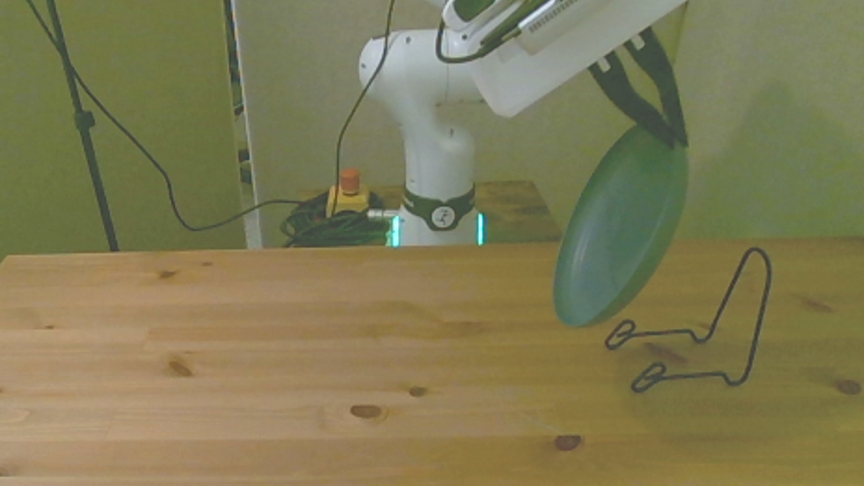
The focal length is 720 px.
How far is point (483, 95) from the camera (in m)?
0.569
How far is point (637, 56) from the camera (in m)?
0.529
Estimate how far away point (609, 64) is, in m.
0.537
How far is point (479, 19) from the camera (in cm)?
52.7
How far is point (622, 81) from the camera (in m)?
0.541
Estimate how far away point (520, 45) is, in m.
0.544
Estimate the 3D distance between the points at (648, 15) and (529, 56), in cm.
8.4
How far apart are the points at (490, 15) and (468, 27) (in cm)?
1.8
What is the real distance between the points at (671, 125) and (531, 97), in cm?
10.7
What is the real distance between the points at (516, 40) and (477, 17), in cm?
3.8
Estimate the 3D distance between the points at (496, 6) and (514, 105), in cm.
8.1
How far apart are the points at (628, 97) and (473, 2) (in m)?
0.139
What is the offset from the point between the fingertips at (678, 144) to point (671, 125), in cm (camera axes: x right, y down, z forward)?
-1.4, -1.1, -1.7
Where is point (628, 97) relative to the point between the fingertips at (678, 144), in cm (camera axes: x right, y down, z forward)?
-4.7, -3.1, -1.9
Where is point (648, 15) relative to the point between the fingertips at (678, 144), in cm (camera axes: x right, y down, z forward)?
-5.0, -7.7, -6.1
